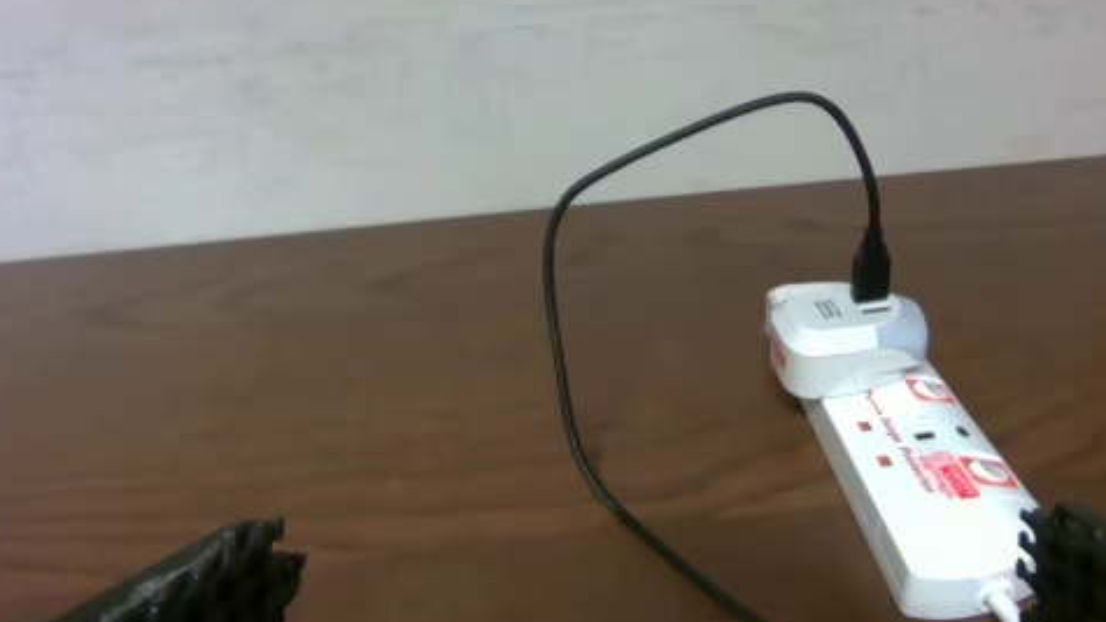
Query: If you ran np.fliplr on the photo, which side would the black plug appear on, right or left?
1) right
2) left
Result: 2)
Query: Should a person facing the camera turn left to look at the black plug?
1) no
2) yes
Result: 2)
